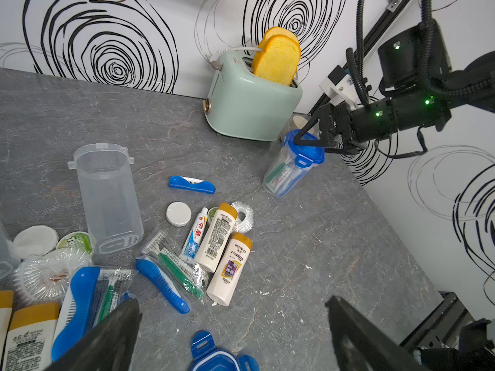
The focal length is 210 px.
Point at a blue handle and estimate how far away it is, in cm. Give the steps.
Location: (146, 267)
Endpoints: (138, 258), (189, 311)
Size in pixels = √((189 − 138)² + (311 − 258)²) = 74 px
Real size ≈ 10.5 cm
Distance = focal length × real size / size in pixels = 210 × 10.5 / 74 = 29.8 cm
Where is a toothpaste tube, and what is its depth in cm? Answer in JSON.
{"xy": [194, 240], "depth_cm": 36.6}
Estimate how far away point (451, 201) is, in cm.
58.1
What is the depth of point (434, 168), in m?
0.608
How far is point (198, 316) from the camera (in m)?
0.313
